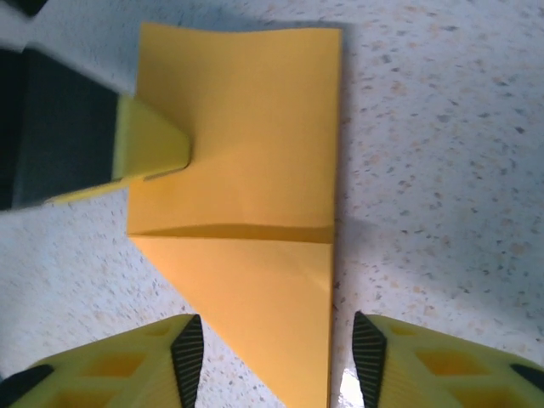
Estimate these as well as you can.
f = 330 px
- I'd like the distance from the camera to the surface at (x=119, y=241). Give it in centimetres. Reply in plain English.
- The camera is separated from the surface at (x=119, y=241) by 24.9 centimetres.
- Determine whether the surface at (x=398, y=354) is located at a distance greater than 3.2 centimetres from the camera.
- Yes.
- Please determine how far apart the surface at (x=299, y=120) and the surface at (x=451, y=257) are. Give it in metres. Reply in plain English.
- Measured in 3D, the distance from the surface at (x=299, y=120) to the surface at (x=451, y=257) is 0.090 metres.
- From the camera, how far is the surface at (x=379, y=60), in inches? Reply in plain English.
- The surface at (x=379, y=60) has a depth from the camera of 6.2 inches.
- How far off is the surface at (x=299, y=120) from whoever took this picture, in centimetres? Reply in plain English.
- From the viewpoint of this photo, the surface at (x=299, y=120) is 16.0 centimetres away.
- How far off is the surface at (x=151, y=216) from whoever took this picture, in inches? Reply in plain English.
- The camera is separated from the surface at (x=151, y=216) by 6.7 inches.
